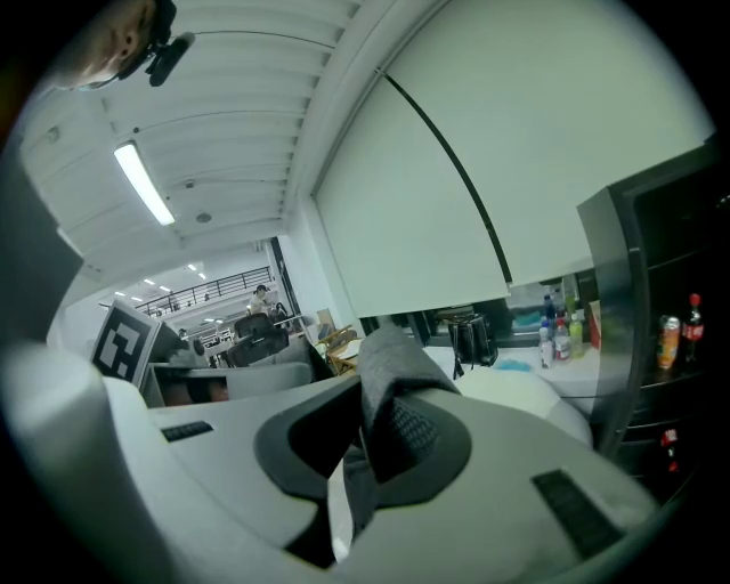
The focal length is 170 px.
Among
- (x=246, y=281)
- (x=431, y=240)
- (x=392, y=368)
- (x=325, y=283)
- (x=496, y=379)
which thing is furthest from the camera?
(x=246, y=281)

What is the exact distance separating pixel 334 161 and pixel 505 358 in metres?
2.22

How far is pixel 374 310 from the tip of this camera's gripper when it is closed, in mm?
1686

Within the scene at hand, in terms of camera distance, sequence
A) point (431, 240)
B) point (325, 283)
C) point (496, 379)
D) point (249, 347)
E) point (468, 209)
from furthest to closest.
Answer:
1. point (325, 283)
2. point (249, 347)
3. point (431, 240)
4. point (468, 209)
5. point (496, 379)

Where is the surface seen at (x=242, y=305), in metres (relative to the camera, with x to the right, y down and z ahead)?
(-4.210, 0.511, 5.090)

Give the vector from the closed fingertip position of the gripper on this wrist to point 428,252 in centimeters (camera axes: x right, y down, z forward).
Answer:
(40.7, -29.6, 96.5)

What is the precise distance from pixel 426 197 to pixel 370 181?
22.22 inches

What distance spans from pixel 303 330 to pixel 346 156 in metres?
2.65

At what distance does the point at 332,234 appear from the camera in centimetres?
204.5

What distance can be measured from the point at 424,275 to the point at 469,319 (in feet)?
1.37

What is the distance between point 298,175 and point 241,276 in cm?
493.3

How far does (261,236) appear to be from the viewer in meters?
2.68

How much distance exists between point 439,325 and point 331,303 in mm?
1317

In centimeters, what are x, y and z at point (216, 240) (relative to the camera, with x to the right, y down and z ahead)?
(-250.9, -83.3, 227.5)

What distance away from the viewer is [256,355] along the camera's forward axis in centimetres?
115.2

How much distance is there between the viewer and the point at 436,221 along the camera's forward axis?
957 mm

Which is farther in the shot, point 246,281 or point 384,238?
point 246,281

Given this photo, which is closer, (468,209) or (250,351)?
(468,209)

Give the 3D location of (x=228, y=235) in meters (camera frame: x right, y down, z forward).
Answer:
(-2.337, -0.924, 2.390)

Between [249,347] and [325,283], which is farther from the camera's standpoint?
[325,283]

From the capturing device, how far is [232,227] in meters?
2.42

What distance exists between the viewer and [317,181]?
1.94 meters

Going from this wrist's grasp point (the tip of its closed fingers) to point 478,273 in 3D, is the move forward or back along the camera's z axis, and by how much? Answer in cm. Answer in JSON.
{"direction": "forward", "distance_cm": 73.7}

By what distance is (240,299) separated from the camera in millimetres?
5090

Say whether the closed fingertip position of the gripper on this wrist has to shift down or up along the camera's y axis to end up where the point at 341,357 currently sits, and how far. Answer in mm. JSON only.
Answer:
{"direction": "down", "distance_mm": 400}

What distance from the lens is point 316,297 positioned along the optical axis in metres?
2.59

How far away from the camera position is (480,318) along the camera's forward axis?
0.84 metres
